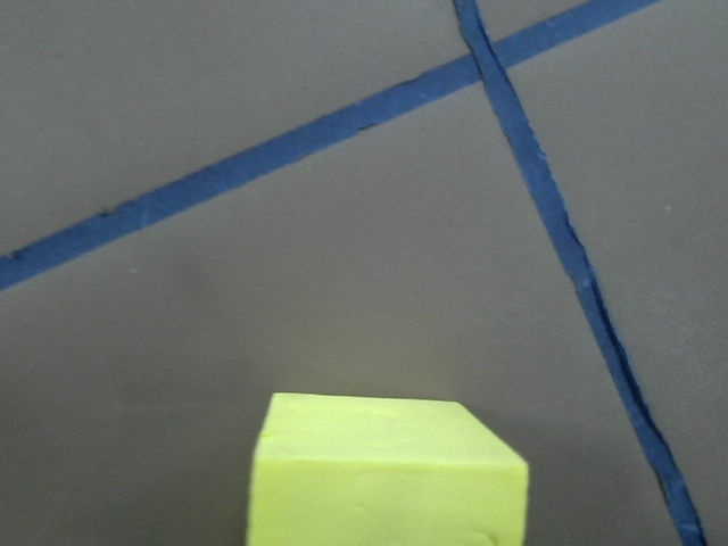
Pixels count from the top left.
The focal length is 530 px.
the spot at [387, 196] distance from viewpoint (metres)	0.18
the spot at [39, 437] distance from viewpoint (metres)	0.17
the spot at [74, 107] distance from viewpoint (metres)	0.17
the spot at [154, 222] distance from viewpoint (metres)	0.17
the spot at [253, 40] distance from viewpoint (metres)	0.17
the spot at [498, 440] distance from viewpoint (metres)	0.13
